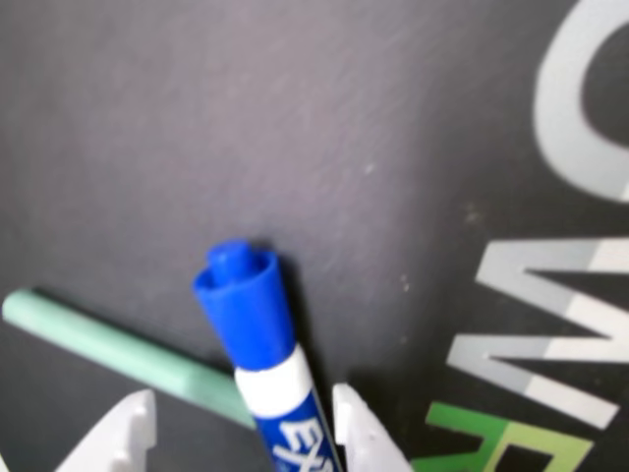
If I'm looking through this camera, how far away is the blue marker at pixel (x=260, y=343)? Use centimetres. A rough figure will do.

7 centimetres.

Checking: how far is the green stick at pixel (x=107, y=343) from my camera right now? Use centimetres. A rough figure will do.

9 centimetres.

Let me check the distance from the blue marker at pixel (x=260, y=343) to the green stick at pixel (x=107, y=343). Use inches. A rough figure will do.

2 inches.

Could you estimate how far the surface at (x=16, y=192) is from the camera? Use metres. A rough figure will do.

0.09 metres.

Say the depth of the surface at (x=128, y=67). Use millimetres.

69 millimetres.

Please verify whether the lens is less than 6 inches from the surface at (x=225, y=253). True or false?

True.

